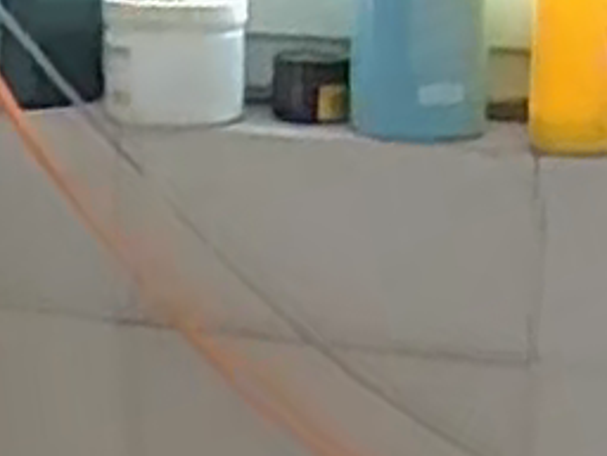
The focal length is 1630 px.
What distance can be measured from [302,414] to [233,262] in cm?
10.0

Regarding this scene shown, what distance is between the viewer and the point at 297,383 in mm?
948

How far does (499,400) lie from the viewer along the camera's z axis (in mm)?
932

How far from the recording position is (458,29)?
0.920m

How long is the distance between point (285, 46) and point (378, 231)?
0.138 meters

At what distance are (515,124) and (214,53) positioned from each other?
18.3cm

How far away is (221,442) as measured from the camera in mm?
984

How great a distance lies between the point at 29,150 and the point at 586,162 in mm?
324

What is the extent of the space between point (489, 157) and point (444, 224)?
0.046 m

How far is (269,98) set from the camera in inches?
39.21

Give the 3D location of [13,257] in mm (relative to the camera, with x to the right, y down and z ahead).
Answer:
(-178, 18, 1005)

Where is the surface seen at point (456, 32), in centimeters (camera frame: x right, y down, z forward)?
(8.7, -11.1, 91.9)

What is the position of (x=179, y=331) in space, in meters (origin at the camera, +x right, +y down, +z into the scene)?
(-0.073, 0.061, 0.963)

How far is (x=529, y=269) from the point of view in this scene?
924 mm

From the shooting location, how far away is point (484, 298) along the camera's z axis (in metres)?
0.929

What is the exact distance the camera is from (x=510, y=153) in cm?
92.3

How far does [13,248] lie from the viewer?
100.3 centimetres

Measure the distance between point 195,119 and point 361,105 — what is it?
9.7 cm
